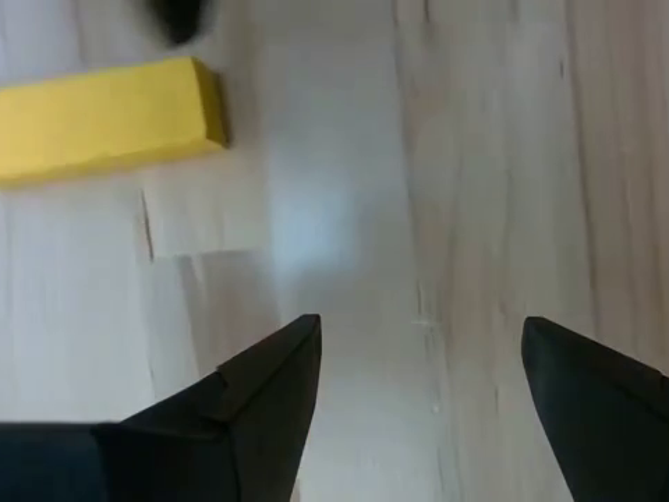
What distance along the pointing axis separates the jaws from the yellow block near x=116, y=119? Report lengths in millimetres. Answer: That'd be 35 millimetres.
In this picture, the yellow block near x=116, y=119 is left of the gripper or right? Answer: The answer is left.
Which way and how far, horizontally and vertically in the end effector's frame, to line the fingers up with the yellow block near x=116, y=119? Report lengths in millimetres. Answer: It's 85 millimetres left and 48 millimetres up.
